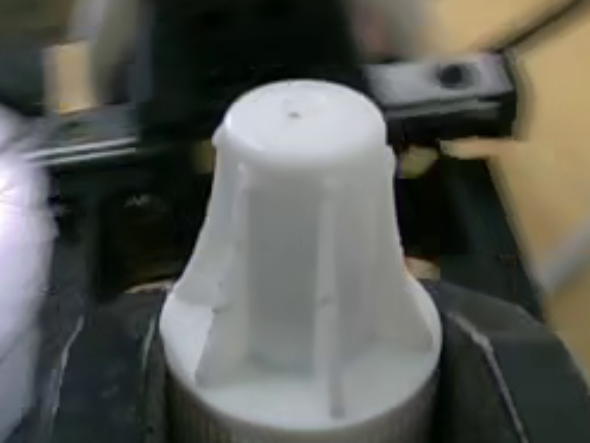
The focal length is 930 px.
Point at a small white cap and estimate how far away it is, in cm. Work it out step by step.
Pixel: (298, 329)
Endpoints: (160, 322), (438, 322)
Span in pixels = 438 − 160 = 278 px
True span ≈ 2.5 cm
Distance from the camera = focal length × true span / span in pixels = 930 × 2.5 / 278 = 8.4 cm
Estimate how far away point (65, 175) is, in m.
0.142
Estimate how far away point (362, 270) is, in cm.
7.9
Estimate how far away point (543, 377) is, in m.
0.074
